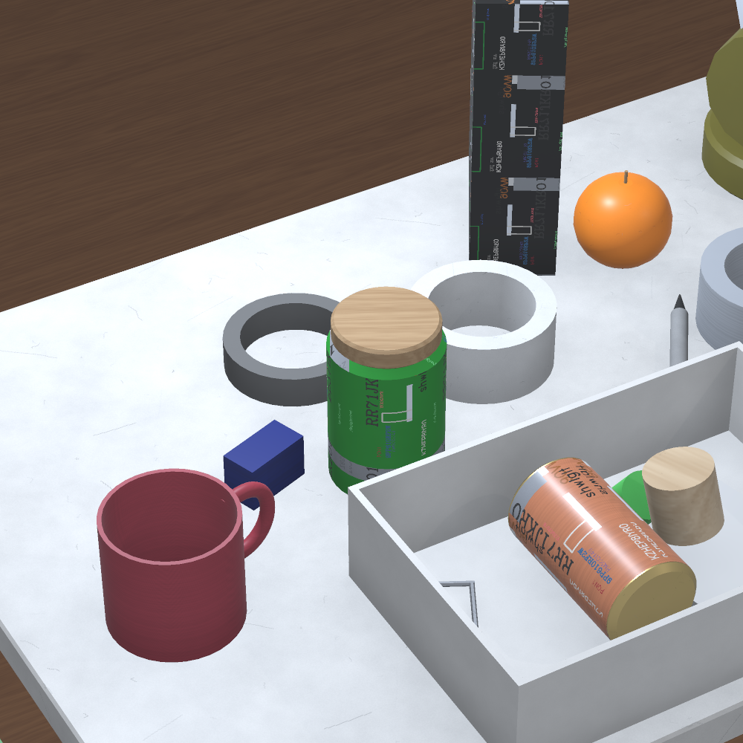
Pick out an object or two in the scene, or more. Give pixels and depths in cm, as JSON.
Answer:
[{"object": "box", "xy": [516, 131], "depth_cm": 183.1}, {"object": "jar", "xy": [384, 383], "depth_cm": 163.7}]

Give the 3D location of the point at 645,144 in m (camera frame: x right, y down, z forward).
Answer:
(0.218, -0.180, 2.048)

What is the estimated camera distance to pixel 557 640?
5.262ft

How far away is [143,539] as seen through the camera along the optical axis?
5.374ft

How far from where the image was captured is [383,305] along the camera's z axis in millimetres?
1664

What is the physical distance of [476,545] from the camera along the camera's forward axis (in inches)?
65.85

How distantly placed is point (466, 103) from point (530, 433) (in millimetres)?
1896

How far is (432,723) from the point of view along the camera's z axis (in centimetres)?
155.2

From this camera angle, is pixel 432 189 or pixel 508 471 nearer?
pixel 508 471

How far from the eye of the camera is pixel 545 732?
1510 mm

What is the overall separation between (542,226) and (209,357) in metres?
0.263

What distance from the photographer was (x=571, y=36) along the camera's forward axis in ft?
11.974

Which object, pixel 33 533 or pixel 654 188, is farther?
pixel 654 188

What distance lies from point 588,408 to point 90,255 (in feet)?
5.404

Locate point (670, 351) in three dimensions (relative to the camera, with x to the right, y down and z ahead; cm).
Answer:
(21.2, -1.4, 182.4)

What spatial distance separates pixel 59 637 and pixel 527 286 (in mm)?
433

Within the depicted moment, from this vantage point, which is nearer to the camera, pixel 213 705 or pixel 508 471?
pixel 213 705

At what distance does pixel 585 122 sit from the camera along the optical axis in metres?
2.073
